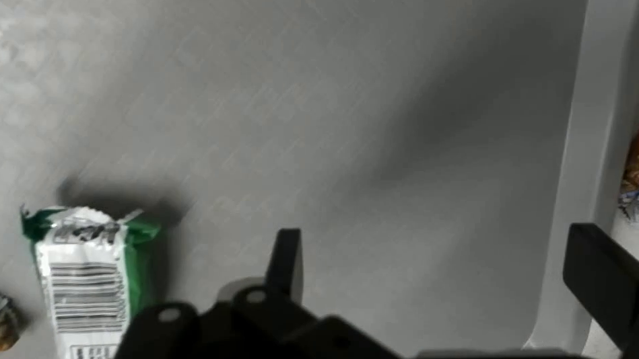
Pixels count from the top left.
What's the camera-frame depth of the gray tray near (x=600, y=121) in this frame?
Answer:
20.2 cm.
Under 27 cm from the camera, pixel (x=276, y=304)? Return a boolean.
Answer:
True
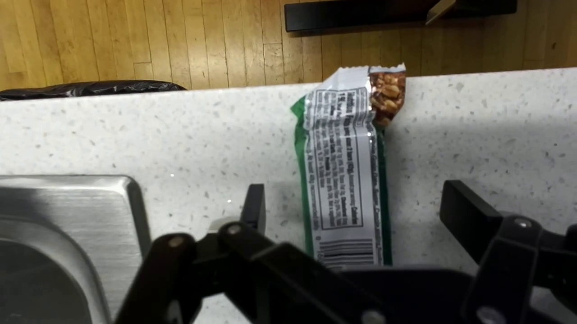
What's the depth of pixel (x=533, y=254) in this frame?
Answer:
8.9 cm.
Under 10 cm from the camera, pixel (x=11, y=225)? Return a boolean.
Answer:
False
